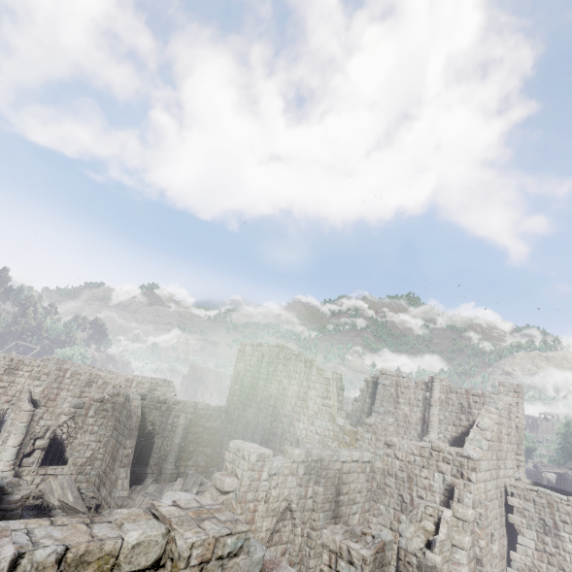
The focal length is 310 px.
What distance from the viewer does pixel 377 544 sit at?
317 inches

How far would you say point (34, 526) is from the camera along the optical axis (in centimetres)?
396

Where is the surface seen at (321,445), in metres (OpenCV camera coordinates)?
(2.39, 10.84, 20.89)

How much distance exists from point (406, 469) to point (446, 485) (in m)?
2.01

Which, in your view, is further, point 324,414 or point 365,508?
point 324,414

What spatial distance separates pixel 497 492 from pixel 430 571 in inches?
528

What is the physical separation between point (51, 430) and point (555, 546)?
28.5 m

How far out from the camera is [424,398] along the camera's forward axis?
26401mm

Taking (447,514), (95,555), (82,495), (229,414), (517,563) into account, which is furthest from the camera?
(229,414)

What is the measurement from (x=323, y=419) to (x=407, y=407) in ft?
32.0

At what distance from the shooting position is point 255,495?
1141 cm

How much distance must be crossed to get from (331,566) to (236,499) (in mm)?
4159

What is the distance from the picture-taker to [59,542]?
12.4 ft

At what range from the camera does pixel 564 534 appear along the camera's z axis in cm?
1605

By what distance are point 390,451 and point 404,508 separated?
2.64 meters

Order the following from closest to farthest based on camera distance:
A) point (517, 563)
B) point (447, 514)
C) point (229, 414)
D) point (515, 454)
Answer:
point (447, 514) < point (517, 563) < point (515, 454) < point (229, 414)

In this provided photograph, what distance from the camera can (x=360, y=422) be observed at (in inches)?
1156

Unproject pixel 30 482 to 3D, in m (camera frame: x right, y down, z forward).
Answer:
(-14.81, 11.52, 17.85)

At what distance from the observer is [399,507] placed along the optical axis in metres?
16.5

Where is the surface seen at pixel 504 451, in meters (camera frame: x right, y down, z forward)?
(13.26, 10.19, 19.13)

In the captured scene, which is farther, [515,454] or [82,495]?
[515,454]

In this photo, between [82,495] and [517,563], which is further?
[82,495]

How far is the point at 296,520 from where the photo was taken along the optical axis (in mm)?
13250
